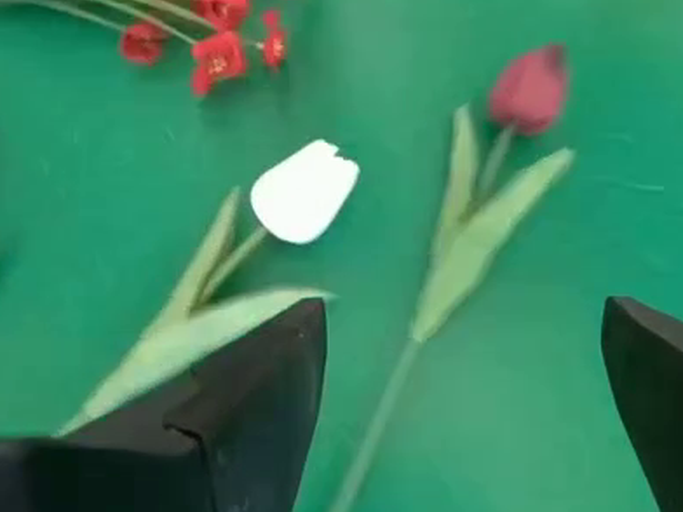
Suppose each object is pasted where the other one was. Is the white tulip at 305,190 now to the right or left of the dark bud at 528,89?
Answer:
Right.
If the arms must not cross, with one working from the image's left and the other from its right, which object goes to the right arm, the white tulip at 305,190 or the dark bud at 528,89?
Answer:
The dark bud.
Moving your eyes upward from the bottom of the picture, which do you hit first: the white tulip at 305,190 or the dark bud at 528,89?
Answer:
The white tulip.
